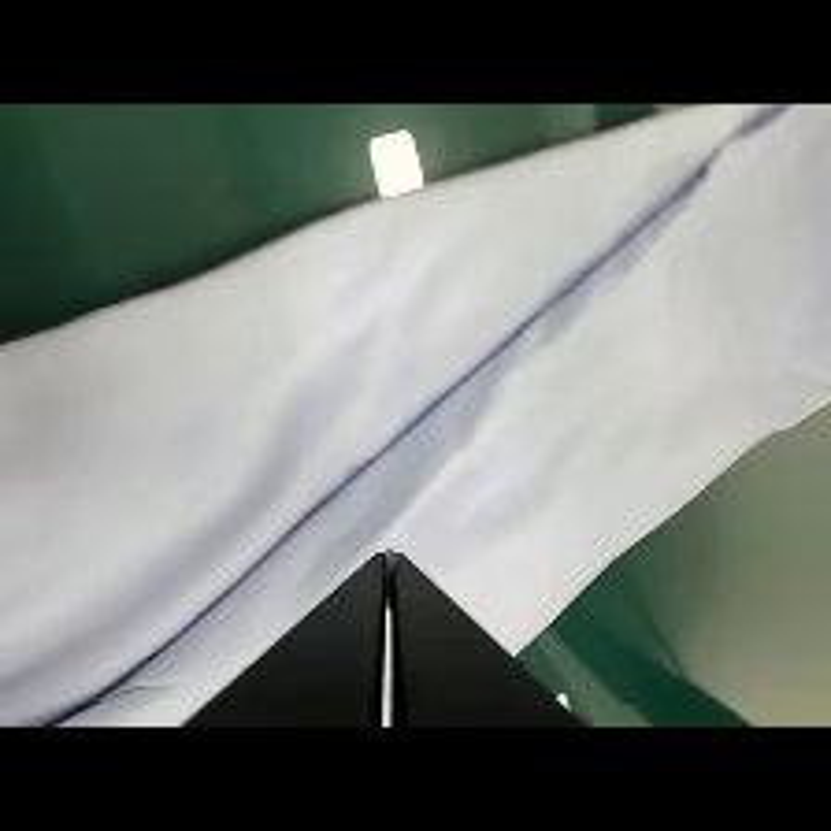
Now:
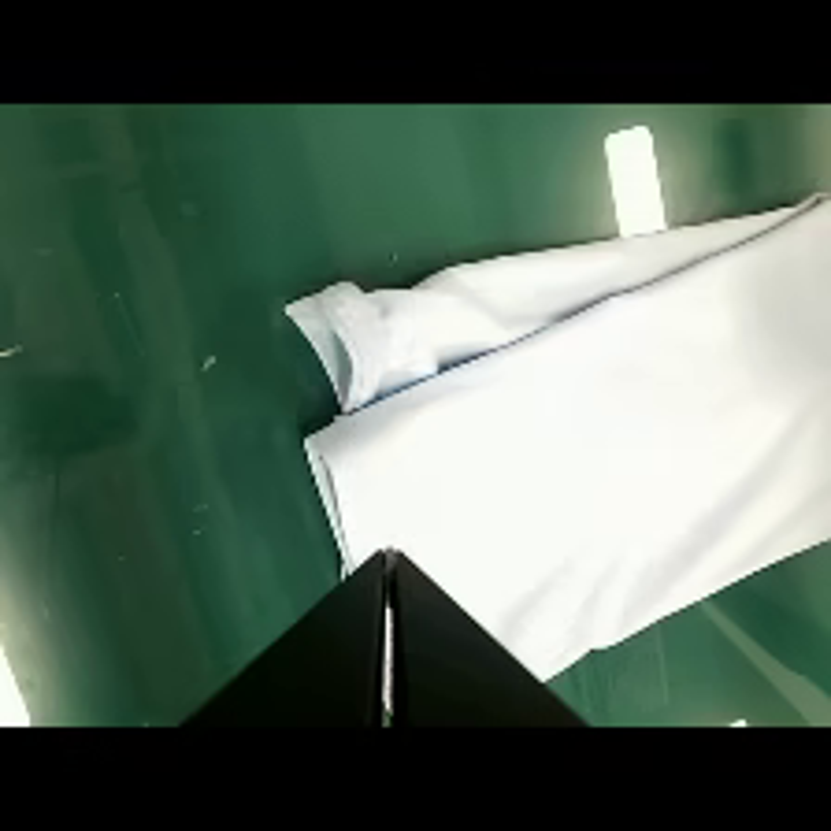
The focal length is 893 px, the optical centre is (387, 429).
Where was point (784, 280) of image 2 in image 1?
[560, 310]
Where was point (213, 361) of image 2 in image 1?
out of view
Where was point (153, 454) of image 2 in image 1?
out of view
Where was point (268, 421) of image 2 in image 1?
out of view
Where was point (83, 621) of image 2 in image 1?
out of view
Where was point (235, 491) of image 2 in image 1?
out of view
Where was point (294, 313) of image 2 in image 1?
out of view
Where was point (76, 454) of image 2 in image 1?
out of view
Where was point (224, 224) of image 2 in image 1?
out of view
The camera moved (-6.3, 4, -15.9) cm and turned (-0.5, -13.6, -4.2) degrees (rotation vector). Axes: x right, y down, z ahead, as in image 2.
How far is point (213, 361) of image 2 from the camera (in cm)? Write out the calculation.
In image 1: out of view, so can't triangulate
Depth by eye ≈ 38.8 cm
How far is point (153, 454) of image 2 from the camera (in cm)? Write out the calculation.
In image 1: out of view, so can't triangulate
Depth by eye ≈ 38.4 cm
